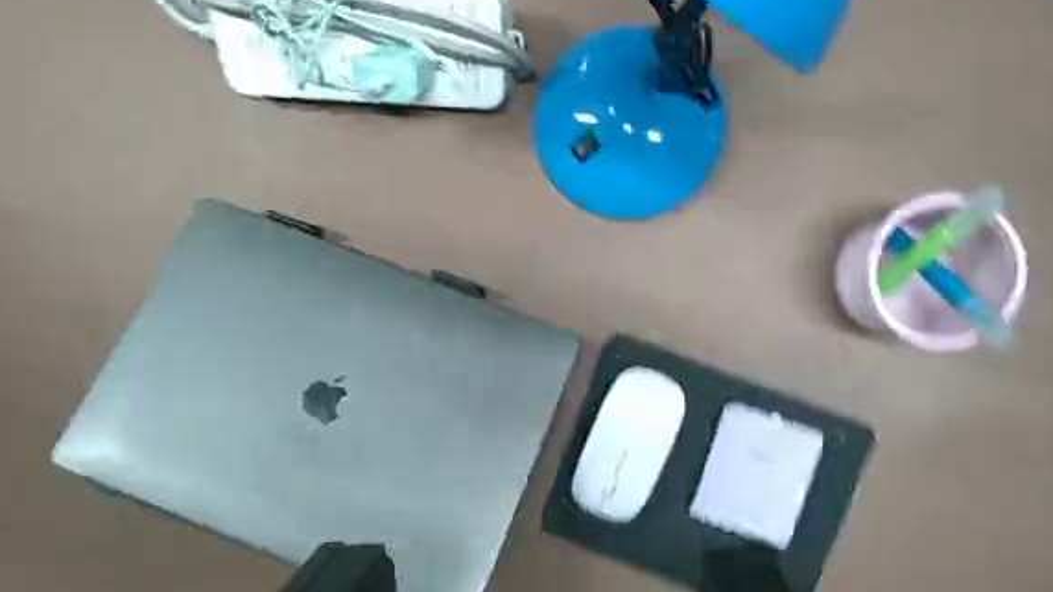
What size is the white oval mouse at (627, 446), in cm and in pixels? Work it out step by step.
Actual span: about 10.8 cm
Endpoints: (599, 515), (658, 374)
Span in the image = sqrt((658 - 599)^2 + (515 - 374)^2) = 153 px
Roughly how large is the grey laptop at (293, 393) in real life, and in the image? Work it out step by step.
Actual span: about 30.3 cm
Endpoints: (130, 329), (524, 486)
Span in the image = sqrt((524 - 130)^2 + (486 - 329)^2) = 424 px
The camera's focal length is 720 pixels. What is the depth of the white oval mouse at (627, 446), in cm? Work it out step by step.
Depth = focal length * actual span / span in the image = 720 * 10.8 / 153 = 50.8 cm
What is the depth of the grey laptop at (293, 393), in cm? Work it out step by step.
Depth = focal length * actual span / span in the image = 720 * 30.3 / 424 = 51.5 cm
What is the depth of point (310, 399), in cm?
49.1
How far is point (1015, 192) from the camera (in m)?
0.485
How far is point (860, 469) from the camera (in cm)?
50.4
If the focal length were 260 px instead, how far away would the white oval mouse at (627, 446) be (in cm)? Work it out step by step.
Depth = focal length * actual span / span in the image = 260 * 10.8 / 153 = 18.4 cm
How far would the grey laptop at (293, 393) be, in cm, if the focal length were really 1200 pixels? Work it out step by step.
Depth = focal length * actual span / span in the image = 1200 * 30.3 / 424 = 85.8 cm
